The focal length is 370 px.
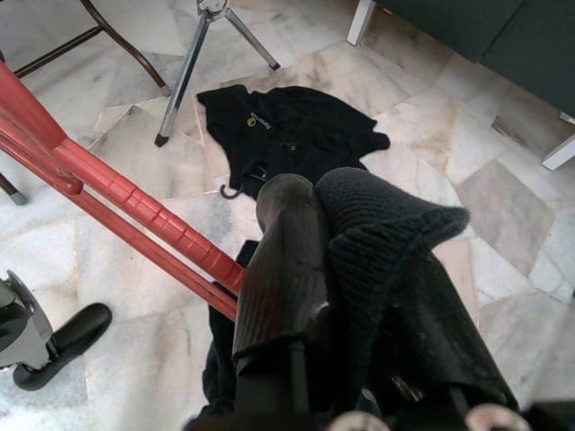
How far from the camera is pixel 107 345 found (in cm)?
73.1

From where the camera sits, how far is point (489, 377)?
2.71 inches

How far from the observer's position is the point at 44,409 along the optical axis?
67.6 centimetres

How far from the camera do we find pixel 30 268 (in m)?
0.776

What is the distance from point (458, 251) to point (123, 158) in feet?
2.939

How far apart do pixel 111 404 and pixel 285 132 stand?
0.733 meters

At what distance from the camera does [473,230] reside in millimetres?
982

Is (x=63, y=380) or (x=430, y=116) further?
(x=430, y=116)

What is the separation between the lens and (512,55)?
89.3 centimetres

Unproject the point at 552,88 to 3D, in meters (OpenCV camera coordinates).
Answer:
(0.643, -0.300, 0.892)

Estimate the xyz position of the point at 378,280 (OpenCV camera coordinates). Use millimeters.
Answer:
(18, 14, 75)

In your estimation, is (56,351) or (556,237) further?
(556,237)

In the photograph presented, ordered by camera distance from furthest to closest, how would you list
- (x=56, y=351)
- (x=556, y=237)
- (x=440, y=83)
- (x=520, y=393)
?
1. (x=440, y=83)
2. (x=556, y=237)
3. (x=520, y=393)
4. (x=56, y=351)

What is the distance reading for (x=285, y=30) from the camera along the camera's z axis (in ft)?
4.008

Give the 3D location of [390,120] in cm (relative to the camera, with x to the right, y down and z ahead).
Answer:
(30.7, -27.4, 110.8)

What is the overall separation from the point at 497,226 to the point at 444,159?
0.237m

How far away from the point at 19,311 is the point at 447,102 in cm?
121.0

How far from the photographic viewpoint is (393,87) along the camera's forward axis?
117.1cm

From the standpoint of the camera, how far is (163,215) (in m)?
0.177

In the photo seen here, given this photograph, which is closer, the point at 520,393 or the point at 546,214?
the point at 520,393

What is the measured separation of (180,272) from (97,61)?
1129mm

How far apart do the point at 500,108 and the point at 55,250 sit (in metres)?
1.343

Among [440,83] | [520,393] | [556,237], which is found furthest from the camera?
[440,83]
